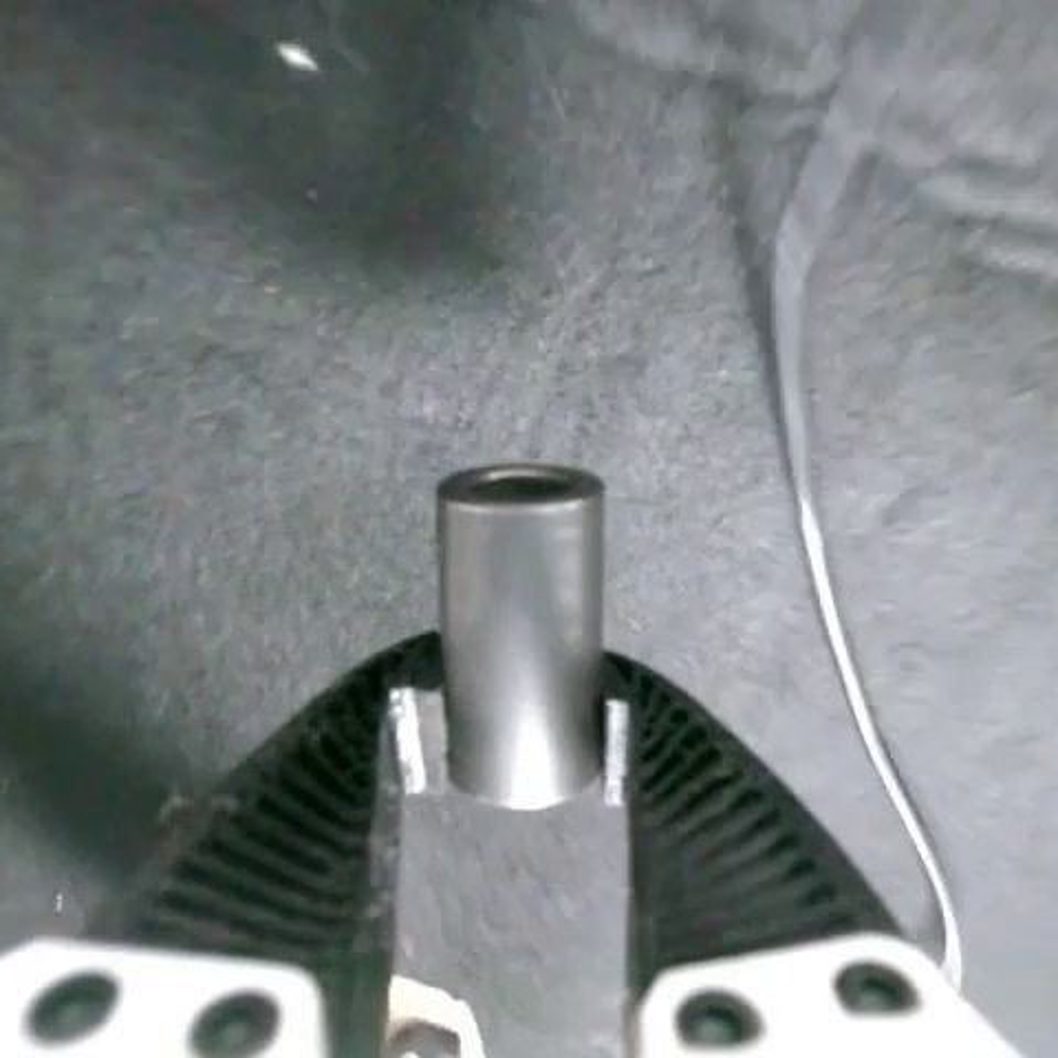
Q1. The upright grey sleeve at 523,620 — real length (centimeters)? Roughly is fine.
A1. In real life, the upright grey sleeve at 523,620 is about 4 centimeters long.

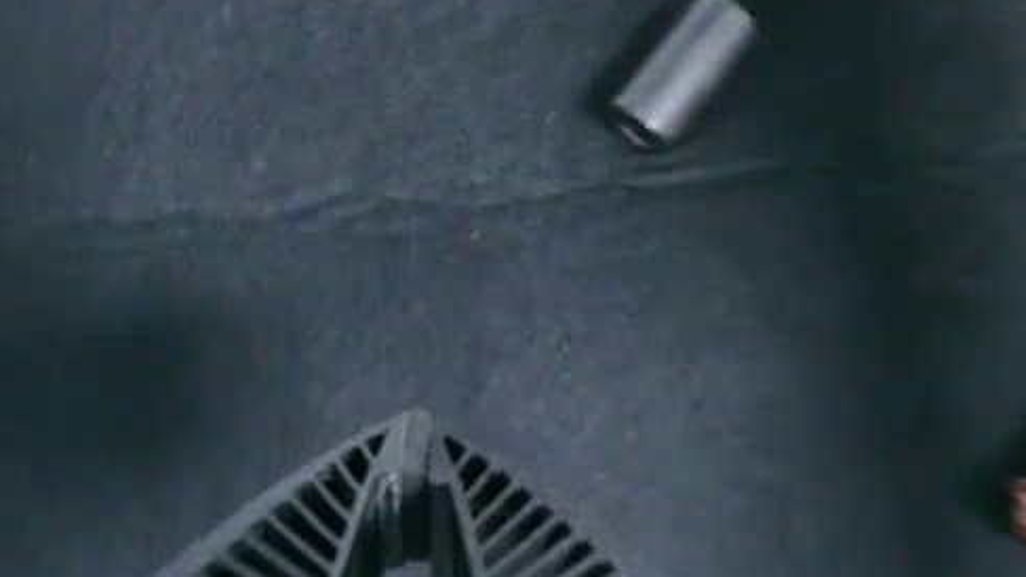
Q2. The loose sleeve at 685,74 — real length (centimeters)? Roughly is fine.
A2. In real life, the loose sleeve at 685,74 is about 4 centimeters long.

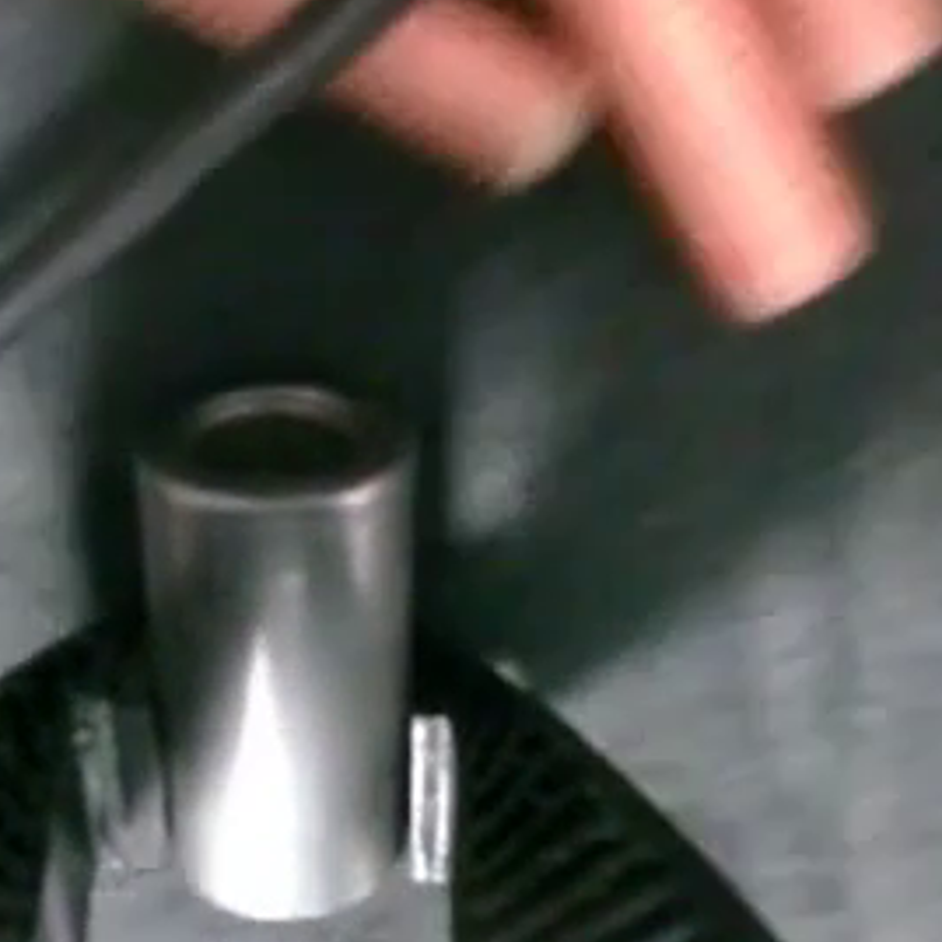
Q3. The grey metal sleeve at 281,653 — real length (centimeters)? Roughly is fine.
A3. In real life, the grey metal sleeve at 281,653 is about 4 centimeters long.

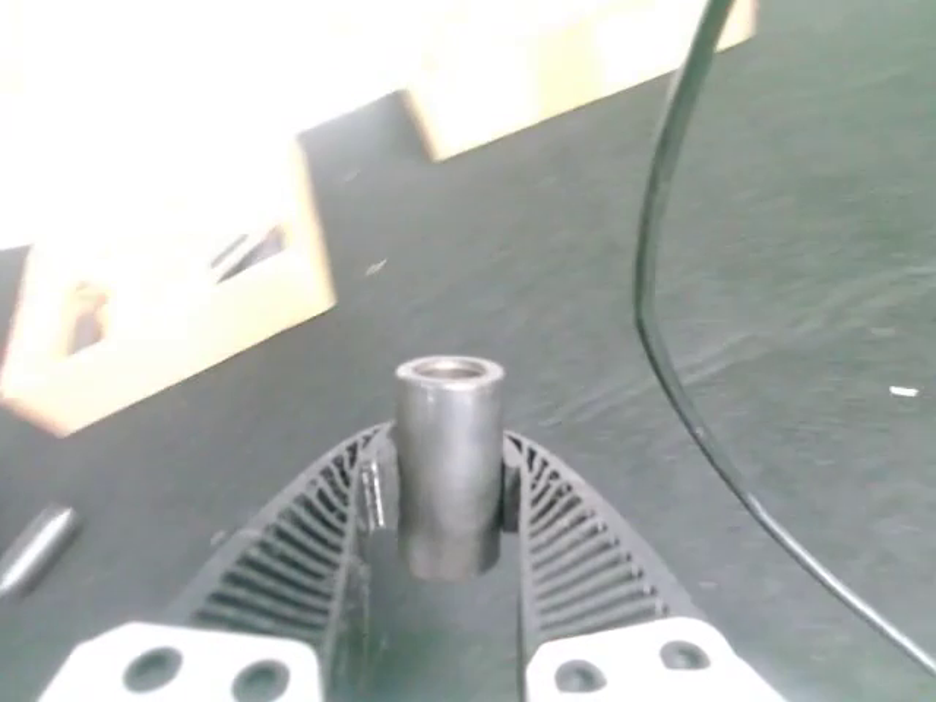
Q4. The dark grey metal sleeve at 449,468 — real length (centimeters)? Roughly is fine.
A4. In real life, the dark grey metal sleeve at 449,468 is about 4 centimeters long.

